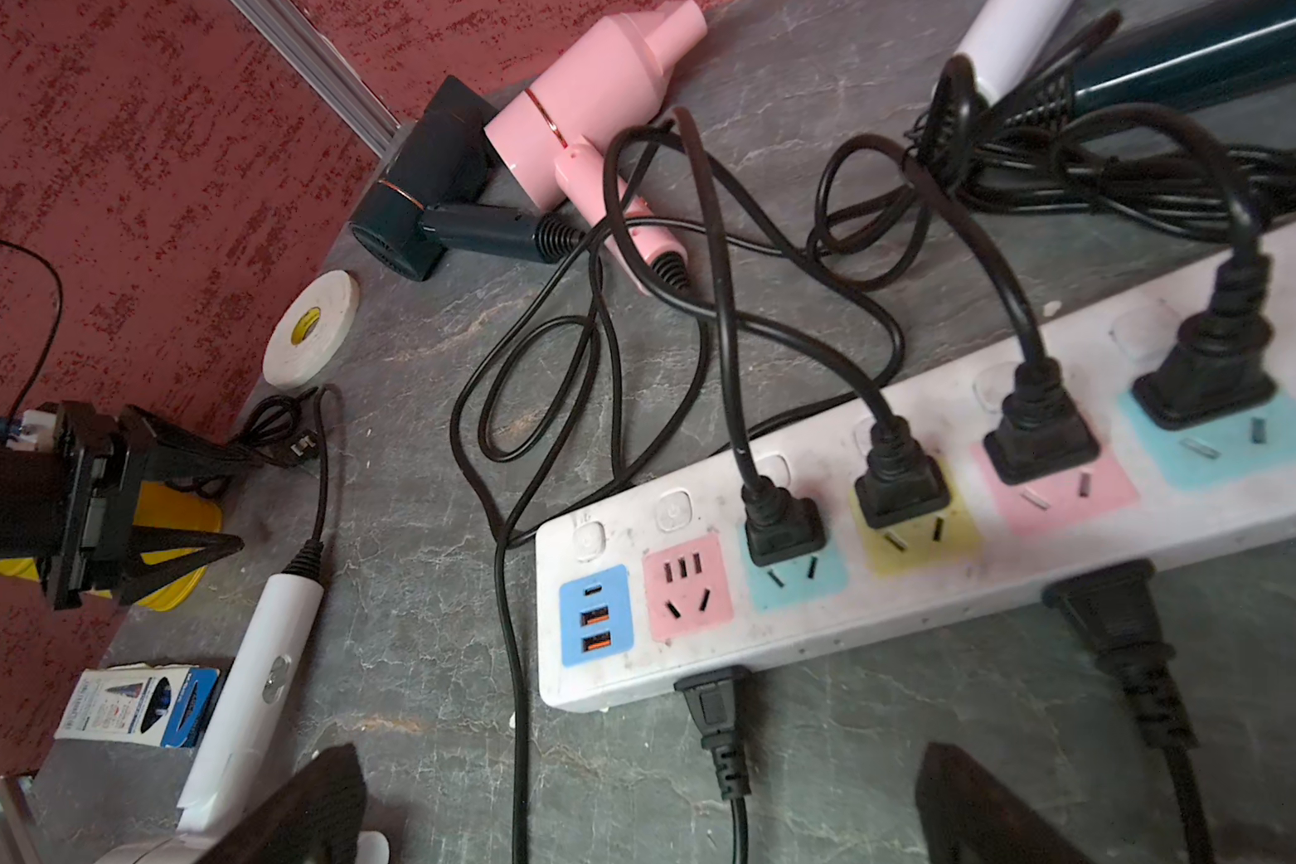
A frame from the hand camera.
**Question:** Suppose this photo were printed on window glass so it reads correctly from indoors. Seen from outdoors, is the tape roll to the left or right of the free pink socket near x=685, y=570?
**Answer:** right

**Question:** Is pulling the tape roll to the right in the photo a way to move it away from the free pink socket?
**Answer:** no

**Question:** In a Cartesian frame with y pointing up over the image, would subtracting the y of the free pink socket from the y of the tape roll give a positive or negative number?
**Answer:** positive

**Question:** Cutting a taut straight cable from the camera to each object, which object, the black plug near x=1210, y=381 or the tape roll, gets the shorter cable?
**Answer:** the black plug

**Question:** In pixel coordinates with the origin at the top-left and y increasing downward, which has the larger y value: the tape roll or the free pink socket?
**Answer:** the free pink socket

